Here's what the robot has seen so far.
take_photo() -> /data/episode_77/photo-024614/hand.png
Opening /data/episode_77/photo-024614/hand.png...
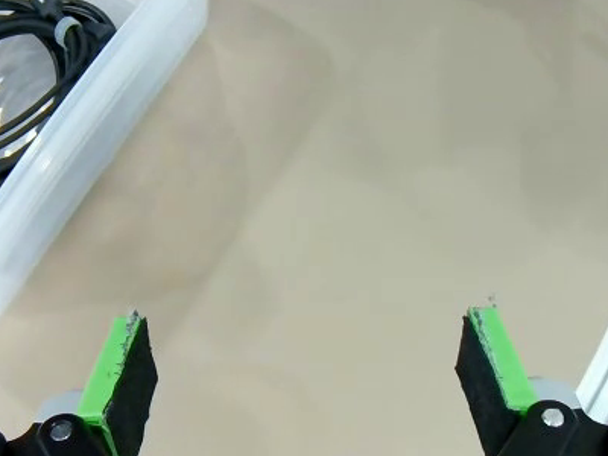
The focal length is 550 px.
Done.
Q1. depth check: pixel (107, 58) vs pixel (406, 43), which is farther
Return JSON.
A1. {"estimate": "pixel (406, 43)"}

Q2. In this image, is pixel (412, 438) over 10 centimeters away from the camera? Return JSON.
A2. {"estimate": true}

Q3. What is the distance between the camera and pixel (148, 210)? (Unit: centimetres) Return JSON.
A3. {"estimate_cm": 37.4}

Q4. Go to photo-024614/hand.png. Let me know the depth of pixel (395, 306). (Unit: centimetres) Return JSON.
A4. {"estimate_cm": 36.5}

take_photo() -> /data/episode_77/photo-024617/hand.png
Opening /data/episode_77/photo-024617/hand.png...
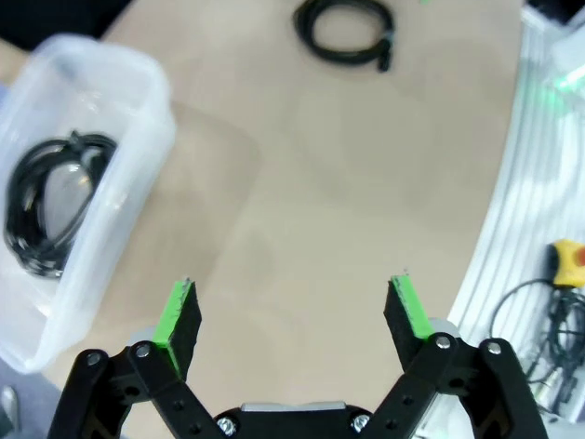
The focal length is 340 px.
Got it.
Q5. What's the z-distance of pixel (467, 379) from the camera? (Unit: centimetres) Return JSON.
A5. {"estimate_cm": 9.2}

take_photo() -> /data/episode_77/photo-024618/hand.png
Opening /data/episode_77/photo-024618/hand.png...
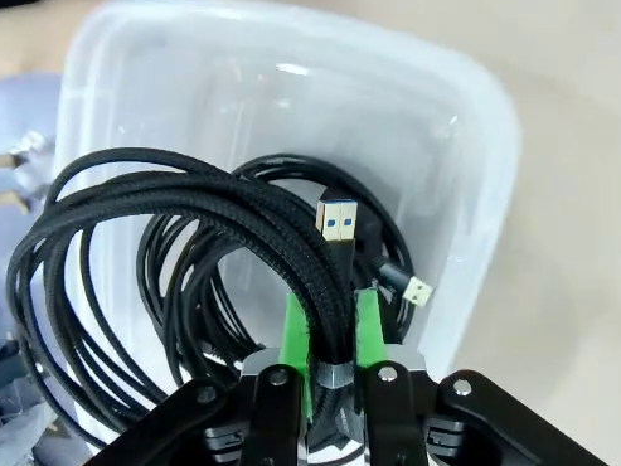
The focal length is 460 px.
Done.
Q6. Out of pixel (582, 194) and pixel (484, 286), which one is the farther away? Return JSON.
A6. {"estimate": "pixel (484, 286)"}

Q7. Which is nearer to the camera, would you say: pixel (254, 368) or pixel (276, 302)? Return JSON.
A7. {"estimate": "pixel (254, 368)"}

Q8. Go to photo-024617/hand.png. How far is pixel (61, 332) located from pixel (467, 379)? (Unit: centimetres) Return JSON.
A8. {"estimate_cm": 33.4}

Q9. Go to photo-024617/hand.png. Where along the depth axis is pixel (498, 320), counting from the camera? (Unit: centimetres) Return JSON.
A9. {"estimate_cm": 48.7}

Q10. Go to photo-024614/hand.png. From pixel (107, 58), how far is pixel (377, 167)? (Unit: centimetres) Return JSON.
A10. {"estimate_cm": 19.7}

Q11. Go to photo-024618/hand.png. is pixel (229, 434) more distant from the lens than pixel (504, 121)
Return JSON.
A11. {"estimate": false}

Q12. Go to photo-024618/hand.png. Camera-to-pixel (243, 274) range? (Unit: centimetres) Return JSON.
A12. {"estimate_cm": 32.0}

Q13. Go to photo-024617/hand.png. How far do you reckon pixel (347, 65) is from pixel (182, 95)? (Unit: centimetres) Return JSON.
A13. {"estimate_cm": 21.3}

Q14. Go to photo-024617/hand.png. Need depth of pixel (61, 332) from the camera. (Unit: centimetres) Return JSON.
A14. {"estimate_cm": 26.1}

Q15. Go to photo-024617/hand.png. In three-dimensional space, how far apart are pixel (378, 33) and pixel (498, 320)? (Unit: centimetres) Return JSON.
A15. {"estimate_cm": 49.9}

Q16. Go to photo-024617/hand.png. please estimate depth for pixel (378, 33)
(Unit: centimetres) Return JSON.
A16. {"estimate_cm": 40.9}

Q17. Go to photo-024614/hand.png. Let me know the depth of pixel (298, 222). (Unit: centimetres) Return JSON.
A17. {"estimate_cm": 37.4}

